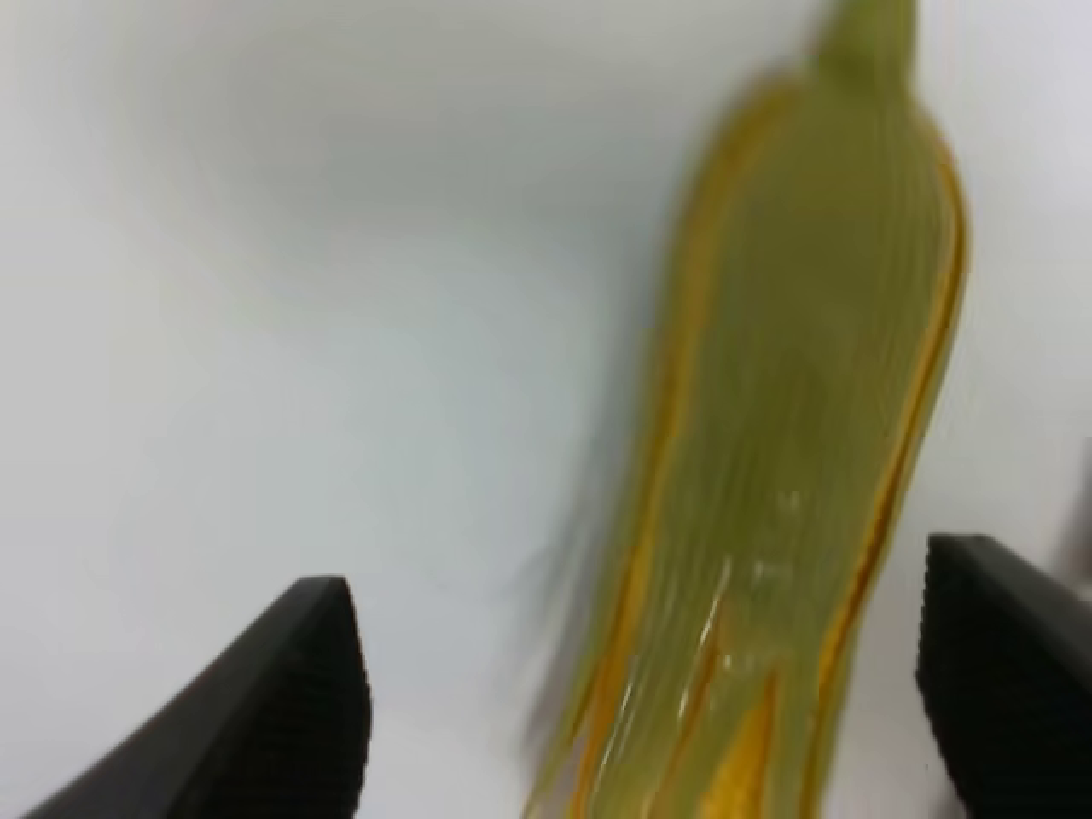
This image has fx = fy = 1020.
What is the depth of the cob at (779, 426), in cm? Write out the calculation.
Real size ≈ 5.4 cm
Opposite edges: (640, 386), (914, 465)
Size in pixels = √((914 − 640)² + (465 − 386)²) = 285 px
Distance = focal length × real size ÷ size in pixels = 1020 × 5.4 ÷ 285 = 19.3 cm
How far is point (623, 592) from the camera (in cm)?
20.8
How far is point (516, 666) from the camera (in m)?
0.218
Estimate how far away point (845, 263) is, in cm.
18.6
